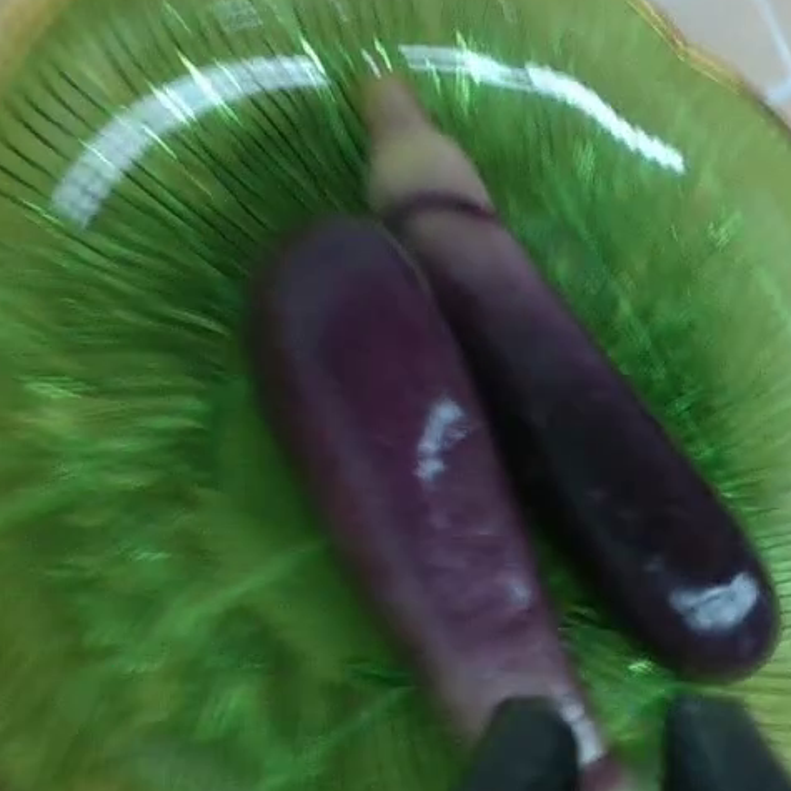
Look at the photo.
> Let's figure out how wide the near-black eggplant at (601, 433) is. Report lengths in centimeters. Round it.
3 cm
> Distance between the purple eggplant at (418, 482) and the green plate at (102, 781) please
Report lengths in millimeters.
85 mm
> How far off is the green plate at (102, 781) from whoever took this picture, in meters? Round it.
0.30 m
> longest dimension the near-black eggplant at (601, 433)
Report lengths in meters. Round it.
0.15 m
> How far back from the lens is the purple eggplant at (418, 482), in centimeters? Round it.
31 cm
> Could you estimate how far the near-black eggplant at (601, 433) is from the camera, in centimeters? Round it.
33 cm
